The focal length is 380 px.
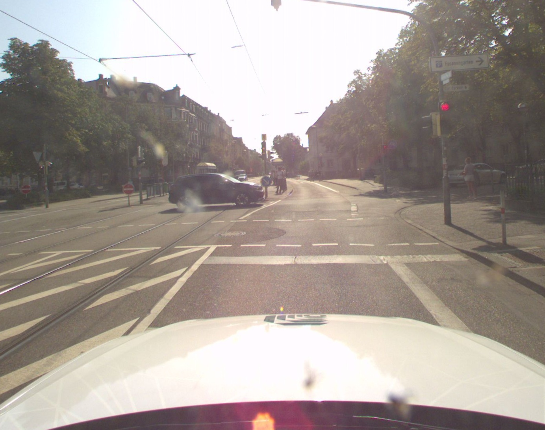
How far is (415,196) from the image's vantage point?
18600 millimetres

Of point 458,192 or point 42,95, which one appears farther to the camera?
point 42,95

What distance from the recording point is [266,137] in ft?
74.2

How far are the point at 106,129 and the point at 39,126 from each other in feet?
22.7

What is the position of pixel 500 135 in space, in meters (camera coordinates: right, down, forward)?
(31.75, -10.83, 50.63)

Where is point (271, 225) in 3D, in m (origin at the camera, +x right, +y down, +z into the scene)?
(-0.01, 0.26, 10.60)

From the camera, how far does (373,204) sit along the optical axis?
618 inches

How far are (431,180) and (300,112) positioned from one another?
21.0m

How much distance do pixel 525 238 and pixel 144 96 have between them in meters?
74.6

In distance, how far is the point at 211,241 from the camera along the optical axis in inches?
336

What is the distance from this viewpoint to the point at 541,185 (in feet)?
36.7

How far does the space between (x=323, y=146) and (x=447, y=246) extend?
7059 centimetres

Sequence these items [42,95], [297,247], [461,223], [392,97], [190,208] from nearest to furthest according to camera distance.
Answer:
[297,247]
[461,223]
[190,208]
[392,97]
[42,95]

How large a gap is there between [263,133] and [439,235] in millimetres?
15938

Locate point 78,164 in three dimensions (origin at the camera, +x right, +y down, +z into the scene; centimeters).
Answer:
(-2150, -570, 4320)

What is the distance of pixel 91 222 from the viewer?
1415 centimetres

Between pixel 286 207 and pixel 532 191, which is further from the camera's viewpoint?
pixel 286 207

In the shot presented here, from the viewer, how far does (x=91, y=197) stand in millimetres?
35016

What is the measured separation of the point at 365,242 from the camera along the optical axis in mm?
7771

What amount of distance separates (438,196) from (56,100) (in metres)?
30.7

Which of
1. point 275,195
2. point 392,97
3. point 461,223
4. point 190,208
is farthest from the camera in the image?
point 392,97

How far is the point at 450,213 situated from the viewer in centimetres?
1124

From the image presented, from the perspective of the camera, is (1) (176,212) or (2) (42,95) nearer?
(1) (176,212)
